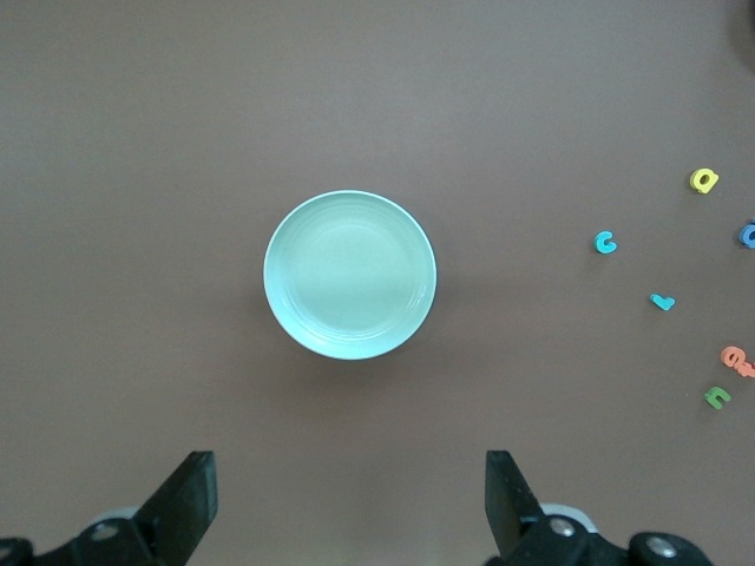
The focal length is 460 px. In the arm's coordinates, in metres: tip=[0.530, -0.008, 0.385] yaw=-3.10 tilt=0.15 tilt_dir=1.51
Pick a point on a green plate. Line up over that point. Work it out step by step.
Green plate: pixel (349, 262)
Spot straight below the gripper: (377, 264)
Offset right in the picture ≈ -0.032 m
Offset up in the picture ≈ 0.003 m
Picture right, in the arm's axes = (cos(yaw), sin(yaw)) = (cos(-3.10), sin(-3.10)) = (-0.999, -0.042)
Picture up, in the arm's axes = (-sin(yaw), cos(yaw)) = (0.042, -0.999)
Move = offset right × picture right + offset up × picture up = -0.032 × (-0.999, -0.042) + 0.003 × (0.042, -0.999) = (0.032, -0.002) m
New position = tip + move = (0.530, -0.008) + (0.032, -0.002) = (0.562, -0.010) m
Length of the move = √(0.032² + (-0.002)²) = 0.032 m
Already lined up (within 0.02 m)? 0.032 ≥ 0.02, so no
